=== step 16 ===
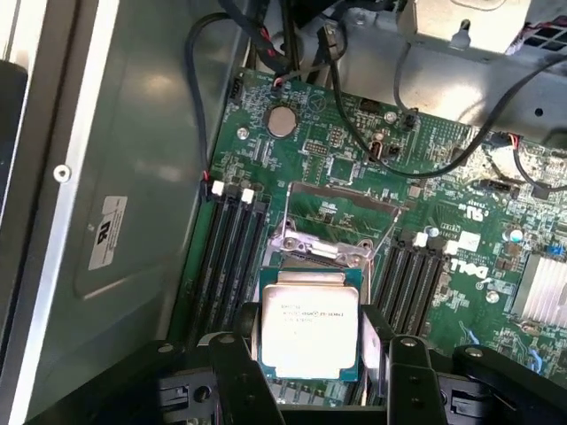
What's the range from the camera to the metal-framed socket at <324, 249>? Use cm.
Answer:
23.2 centimeters
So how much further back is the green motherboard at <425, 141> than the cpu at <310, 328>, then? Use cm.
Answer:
9.5 centimeters
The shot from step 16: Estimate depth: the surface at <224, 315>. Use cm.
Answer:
25.0 centimeters
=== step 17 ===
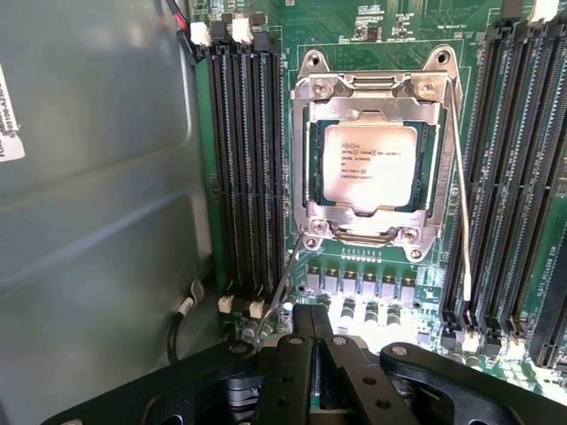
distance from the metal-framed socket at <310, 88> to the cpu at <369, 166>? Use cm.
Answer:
4.6 centimeters
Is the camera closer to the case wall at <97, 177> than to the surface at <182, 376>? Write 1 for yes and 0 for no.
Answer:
0
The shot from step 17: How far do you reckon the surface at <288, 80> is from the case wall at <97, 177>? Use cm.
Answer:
9.7 centimeters
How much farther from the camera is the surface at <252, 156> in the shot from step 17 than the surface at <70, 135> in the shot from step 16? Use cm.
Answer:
9.1 centimeters
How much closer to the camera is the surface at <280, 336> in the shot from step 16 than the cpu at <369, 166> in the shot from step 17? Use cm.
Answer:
2.6 centimeters
